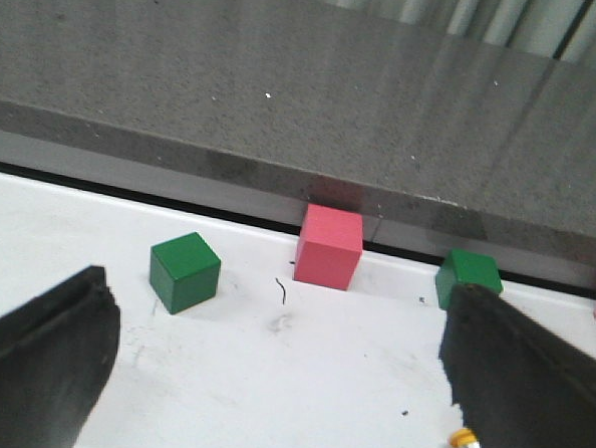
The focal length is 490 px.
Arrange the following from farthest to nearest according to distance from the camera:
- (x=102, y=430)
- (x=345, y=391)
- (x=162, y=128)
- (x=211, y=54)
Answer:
(x=211, y=54) > (x=162, y=128) > (x=345, y=391) > (x=102, y=430)

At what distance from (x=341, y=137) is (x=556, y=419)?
0.53m

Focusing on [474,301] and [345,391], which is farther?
[345,391]

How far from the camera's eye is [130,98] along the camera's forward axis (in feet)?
1.81

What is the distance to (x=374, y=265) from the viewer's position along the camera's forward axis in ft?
1.86

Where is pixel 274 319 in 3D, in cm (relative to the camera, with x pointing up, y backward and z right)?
(-9.2, -47.8, -2.3)

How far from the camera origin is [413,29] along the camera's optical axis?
98.8 centimetres

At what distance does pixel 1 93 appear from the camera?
504 millimetres

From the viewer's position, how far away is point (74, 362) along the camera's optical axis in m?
0.09

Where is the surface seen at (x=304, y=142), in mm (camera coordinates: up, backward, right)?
(93, -558, 7)

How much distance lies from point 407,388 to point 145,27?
601 millimetres

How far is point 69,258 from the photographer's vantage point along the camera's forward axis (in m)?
0.48

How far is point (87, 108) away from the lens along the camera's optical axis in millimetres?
517

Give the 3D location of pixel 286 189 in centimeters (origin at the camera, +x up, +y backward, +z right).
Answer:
(3.8, -53.4, -1.3)

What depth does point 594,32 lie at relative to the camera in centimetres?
101.1

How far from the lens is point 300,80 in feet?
2.24

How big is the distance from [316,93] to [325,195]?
0.636 ft

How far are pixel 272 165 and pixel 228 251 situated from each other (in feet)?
0.34

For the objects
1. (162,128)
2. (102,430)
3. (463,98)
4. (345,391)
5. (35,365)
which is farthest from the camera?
(463,98)

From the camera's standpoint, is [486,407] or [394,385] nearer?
[486,407]

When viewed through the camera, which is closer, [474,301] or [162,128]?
[474,301]

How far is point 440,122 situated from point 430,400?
0.38m

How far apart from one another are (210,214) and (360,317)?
0.683ft
